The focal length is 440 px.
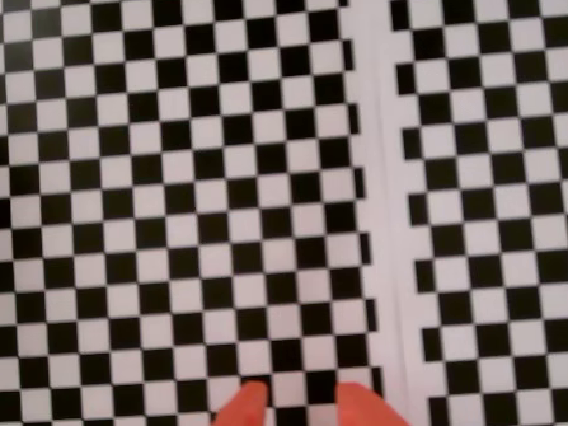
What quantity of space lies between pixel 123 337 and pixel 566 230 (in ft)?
0.311

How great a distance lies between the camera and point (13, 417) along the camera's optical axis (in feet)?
0.336

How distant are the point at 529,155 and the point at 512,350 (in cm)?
4.0

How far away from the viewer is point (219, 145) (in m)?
0.094

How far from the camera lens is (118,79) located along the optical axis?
0.315ft

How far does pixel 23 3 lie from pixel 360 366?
106 millimetres

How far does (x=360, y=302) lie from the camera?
0.093m

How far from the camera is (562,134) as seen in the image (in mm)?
86

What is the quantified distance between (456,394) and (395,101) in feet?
0.203

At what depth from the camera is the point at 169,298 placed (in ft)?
0.319

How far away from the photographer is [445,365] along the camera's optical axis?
0.091 m

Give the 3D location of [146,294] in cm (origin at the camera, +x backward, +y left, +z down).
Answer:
(-9.8, 2.9, 1.7)

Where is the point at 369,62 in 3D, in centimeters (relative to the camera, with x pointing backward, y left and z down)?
(-9.0, -1.8, -3.2)

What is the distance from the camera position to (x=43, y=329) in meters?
0.100

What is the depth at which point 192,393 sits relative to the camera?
0.098 metres

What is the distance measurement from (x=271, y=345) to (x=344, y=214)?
0.032m

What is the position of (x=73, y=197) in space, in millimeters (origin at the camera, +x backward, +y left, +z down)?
(-98, 45, -3)
